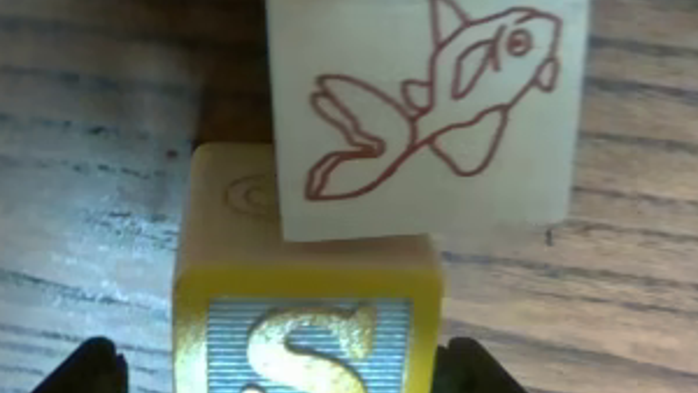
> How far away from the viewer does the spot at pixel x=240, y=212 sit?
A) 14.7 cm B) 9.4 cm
B
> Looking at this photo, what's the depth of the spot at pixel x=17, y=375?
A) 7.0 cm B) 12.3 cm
B
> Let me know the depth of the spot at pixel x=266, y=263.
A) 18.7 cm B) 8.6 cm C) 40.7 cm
B
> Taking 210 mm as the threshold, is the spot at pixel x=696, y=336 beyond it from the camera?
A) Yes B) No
B
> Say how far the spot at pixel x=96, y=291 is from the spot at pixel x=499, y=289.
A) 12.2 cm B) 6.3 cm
B
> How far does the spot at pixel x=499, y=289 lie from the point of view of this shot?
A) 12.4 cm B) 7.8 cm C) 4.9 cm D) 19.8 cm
A
